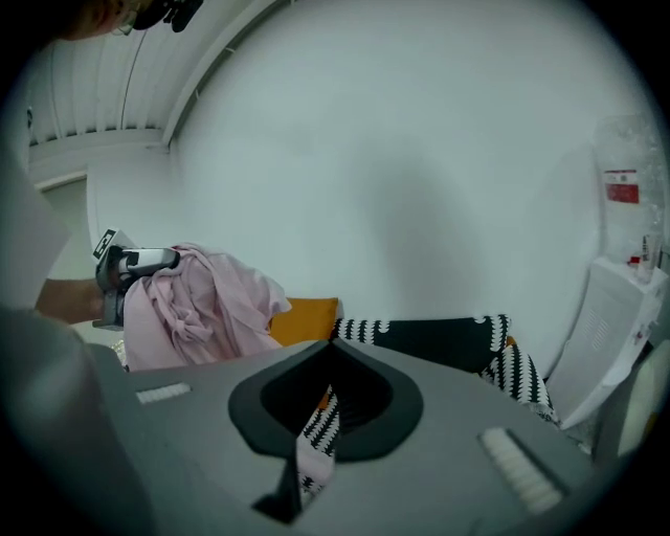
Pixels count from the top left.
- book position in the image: no book visible
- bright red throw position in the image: not in view
